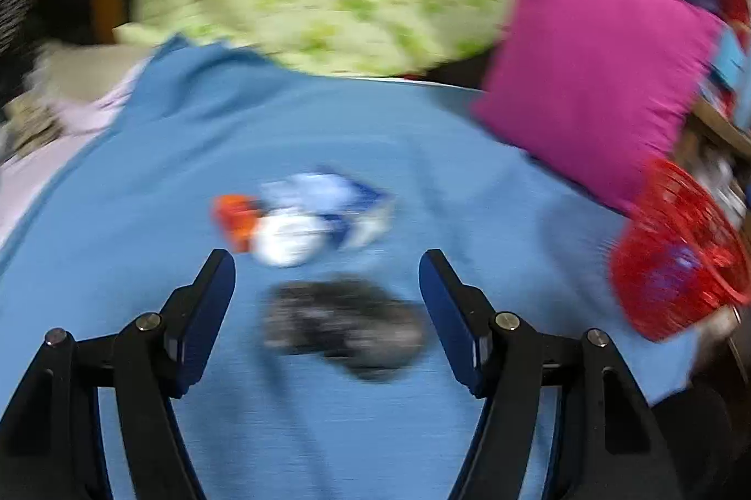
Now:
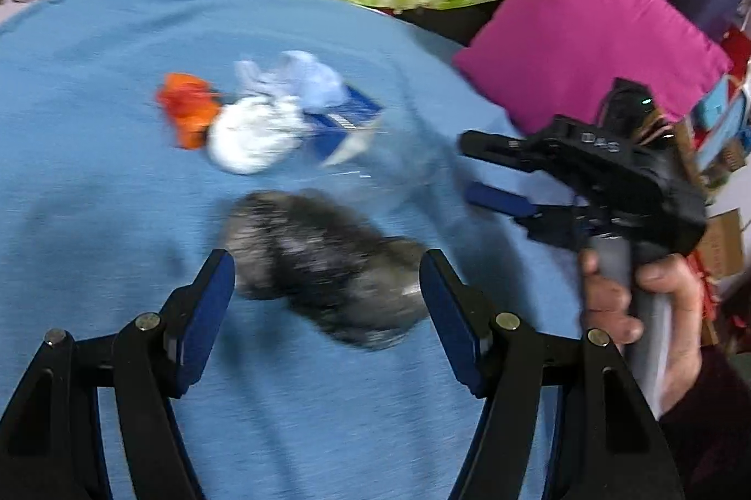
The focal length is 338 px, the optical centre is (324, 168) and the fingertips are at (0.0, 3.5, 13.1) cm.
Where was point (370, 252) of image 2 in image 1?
[383, 311]
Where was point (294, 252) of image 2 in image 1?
[320, 317]
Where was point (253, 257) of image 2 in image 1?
[289, 326]
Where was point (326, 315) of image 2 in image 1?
[352, 361]
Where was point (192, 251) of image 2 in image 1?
[245, 327]
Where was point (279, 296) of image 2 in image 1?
[312, 351]
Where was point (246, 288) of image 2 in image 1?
[287, 347]
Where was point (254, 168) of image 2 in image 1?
[292, 262]
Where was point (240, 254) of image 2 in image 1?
[280, 325]
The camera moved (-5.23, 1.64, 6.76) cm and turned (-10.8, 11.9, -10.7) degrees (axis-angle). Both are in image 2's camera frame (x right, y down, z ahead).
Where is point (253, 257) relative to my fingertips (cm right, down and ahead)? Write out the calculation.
Same point in image 1: (289, 326)
Lens distortion: small
Corrected for the turn = (289, 326) rotated by (10.8, -11.9, 10.7) degrees = (197, 245)
Disparity in x = 197 − 253 = -56 px
Pixels from centre = 197 − 324 = -127 px
Depth = (focal length × move right − pixels from centre × move ahead) / disparity = (338 × (-5.23) − (-127) × 6.76) / (-56) = (-1767.74 − (-858.52)) / (-56) = -909.22 / (-56) = 16.2 cm
Right of the camera ≈ -3.6 cm
Down from the camera ≈ 4.5 cm
Offset = (right, down, depth) − fingertips = (-3.6, 4.5, 16.2) − (0.0, 3.5, 13.1) = (-3.6, 1.0, 3.1) cm
Between the fingers? no
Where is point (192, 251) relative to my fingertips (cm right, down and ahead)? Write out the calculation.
Same point in image 1: (245, 327)
Lens distortion: too large to triangulate
Depth ≈ 17.4 cm
Right of the camera ≈ -7.4 cm
Down from the camera ≈ 4.6 cm
Offset = (right, down, depth) − fingertips = (-7.4, 4.6, 17.4) − (0.0, 3.5, 13.1) = (-7.4, 1.1, 4.3) cm
Between the fingers? no
